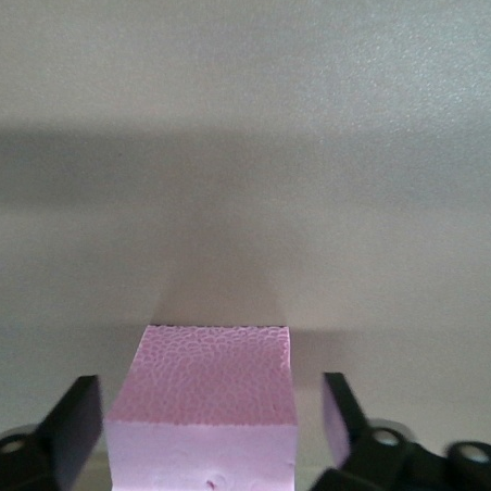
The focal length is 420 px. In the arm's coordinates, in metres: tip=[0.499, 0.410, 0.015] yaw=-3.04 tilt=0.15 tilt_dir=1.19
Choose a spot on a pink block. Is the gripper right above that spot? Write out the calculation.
Pink block: at (201, 404)
Going straight down, the gripper lands at: (211, 385)
Gap right in the picture ≈ 0.002 m
Gap up in the picture ≈ 0.015 m (as if seen from straight overhead; perspective puts the point's pixel below the landing spot)
Picture right, in the arm's axes = (cos(yaw), sin(yaw)) = (cos(-3.04), sin(-3.04)) = (-0.995, -0.101)
Picture up, in the arm's axes = (-sin(yaw), cos(yaw)) = (0.101, -0.995)
Move = gap right * picture right + gap up * picture up = 0.002 * (-0.995, -0.101) + 0.015 * (0.101, -0.995) = (0.000, -0.015) m
Goal = tip + move = (0.499, 0.410) + (0.000, -0.015) = (0.499, 0.395) m
Distance to move = sqrt(0.000^2 + (-0.015)^2) = 0.015 m
Lined up (within 0.02 m)? 0.015 < 0.02, so yes
